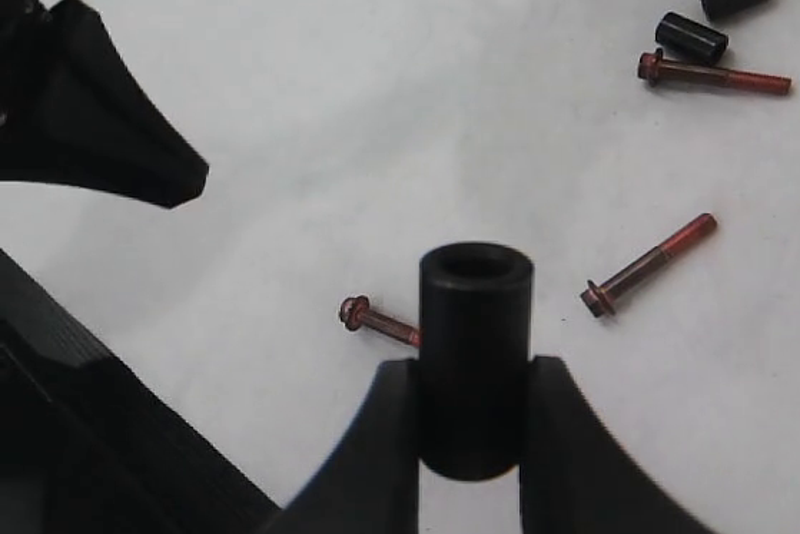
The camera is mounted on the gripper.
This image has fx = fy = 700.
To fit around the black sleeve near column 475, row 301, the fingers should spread 0.7 inches.
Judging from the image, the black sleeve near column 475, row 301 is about 1.4 inches long.
